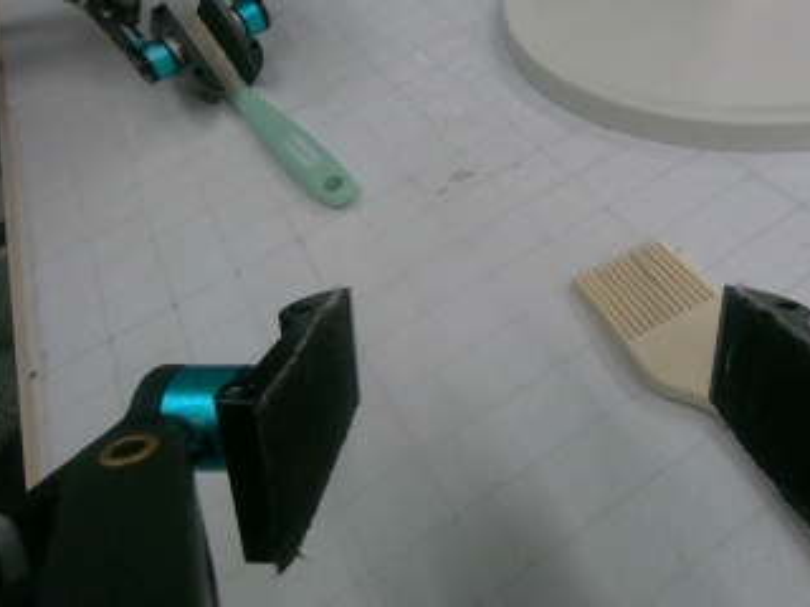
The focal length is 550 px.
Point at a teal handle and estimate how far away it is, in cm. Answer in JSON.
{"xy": [310, 163], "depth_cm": 21.3}
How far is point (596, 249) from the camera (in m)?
0.178
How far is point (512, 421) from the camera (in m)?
0.149
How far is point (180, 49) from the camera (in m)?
0.239
